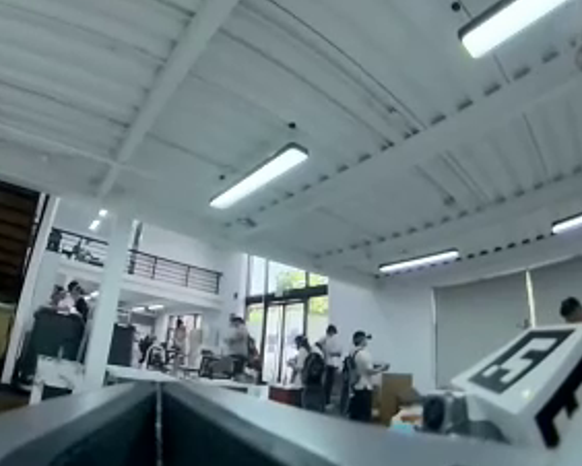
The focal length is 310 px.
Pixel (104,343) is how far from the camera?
Pixel (104,343) appears at a camera distance of 263.9 cm.
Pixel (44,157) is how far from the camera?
Pixel (44,157) appears at a camera distance of 248.1 cm.
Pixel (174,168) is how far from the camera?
Pixel (174,168) appears at a camera distance of 285.6 cm.
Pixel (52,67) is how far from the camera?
Pixel (52,67) appears at a camera distance of 153.1 cm.
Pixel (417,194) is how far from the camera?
Pixel (417,194) appears at a camera distance of 349.6 cm.
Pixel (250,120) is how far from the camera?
Pixel (250,120) appears at a camera distance of 234.5 cm.
